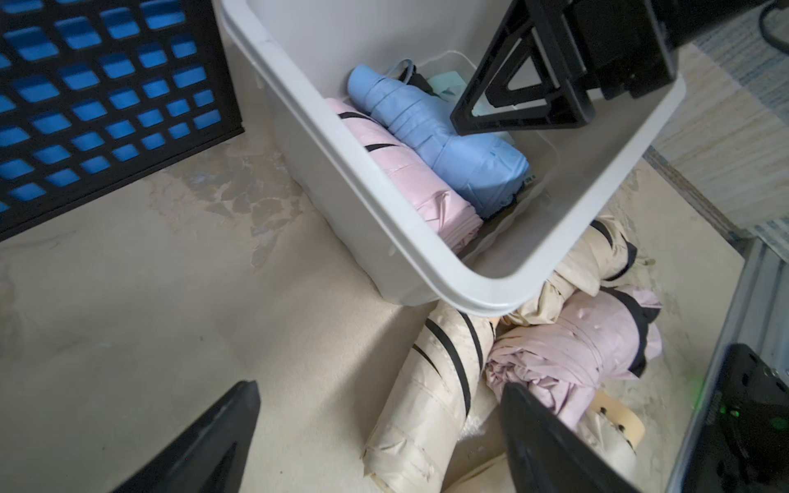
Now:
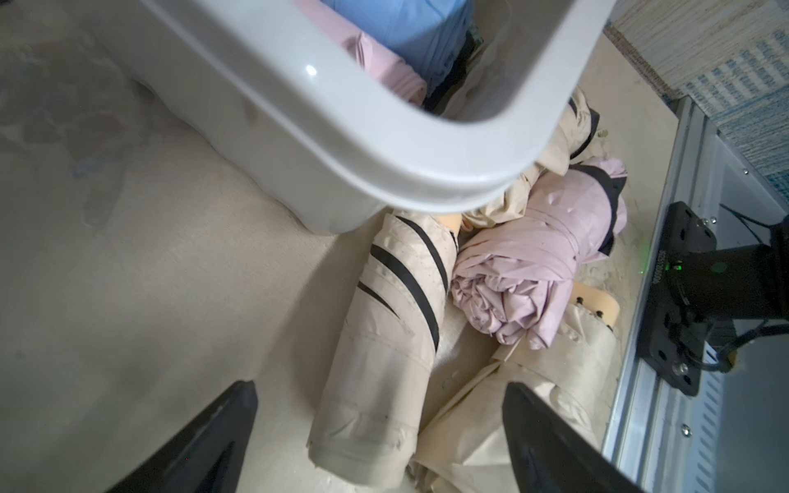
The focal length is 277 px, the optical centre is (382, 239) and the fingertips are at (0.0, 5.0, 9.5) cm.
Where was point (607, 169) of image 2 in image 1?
[639, 298]
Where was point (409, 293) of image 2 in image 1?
[451, 361]
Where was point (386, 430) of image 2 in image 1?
[421, 460]
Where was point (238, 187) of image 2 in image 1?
[340, 257]
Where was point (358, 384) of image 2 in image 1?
[407, 418]
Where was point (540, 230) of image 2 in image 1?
[566, 338]
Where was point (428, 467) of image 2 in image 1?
out of view
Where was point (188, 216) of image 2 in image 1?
[307, 271]
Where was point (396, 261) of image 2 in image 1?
[444, 335]
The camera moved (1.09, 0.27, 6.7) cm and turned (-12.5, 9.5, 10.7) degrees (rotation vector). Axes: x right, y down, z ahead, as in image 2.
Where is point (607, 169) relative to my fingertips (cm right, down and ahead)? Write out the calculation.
In image 1: (639, 298)
Lens distortion: small
Corrected for the turn = (639, 298) rotated by (12.5, -9.5, -10.7) degrees = (564, 195)
Disparity in x = 564 − 607 = -43 px
Pixels from centre = 564 − 382 = 182 px
Depth = (focal length × move right − pixels from centre × move ahead) ÷ disparity = (277 × 1.09 − 182 × 6.7) ÷ (-43) = (301.93 − 1219.4) ÷ (-43) = -917.47 ÷ (-43) = 21.3 cm
Right of the camera ≈ 17.5 cm
Down from the camera ≈ -5.0 cm
Offset = (right, down, depth) − fingertips = (17.5, -5.0, 21.3) − (0.0, 5.0, 9.5) = (17.5, -10.0, 11.8) cm
Between the fingers? no
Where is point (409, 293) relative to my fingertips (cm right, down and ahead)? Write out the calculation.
In image 1: (451, 361)
Lens distortion: small, but non-square pixels can throw off triangulation
Depth by eye ≈ 14.0 cm
Right of the camera = (x − centre x) × depth ÷ focal length = (409 − 382) × 14.0 ÷ 277 = 1.4 cm
Down from the camera = (y − centre y) × depth ÷ focal length = (293 − 239) × 14.0 ÷ 277 = 2.7 cm
Offset = (right, down, depth) − fingertips = (1.4, 2.7, 14.0) − (0.0, 5.0, 9.5) = (1.4, -2.3, 4.5) cm
Between the fingers? no
